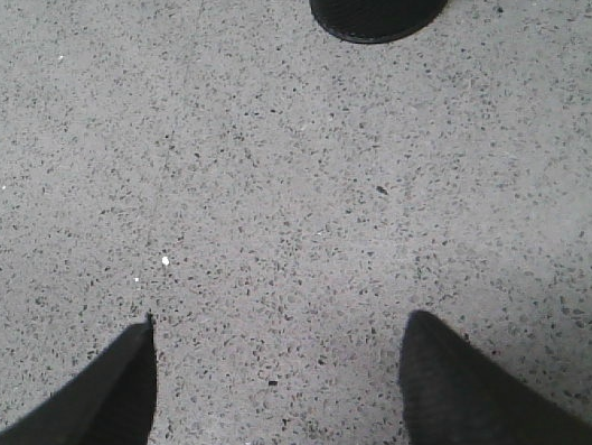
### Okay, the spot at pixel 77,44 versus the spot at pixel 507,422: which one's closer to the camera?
spot at pixel 507,422

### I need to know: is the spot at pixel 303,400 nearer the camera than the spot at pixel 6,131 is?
yep

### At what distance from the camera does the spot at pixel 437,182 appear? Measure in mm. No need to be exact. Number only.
271

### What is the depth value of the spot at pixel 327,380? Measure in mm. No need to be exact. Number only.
248

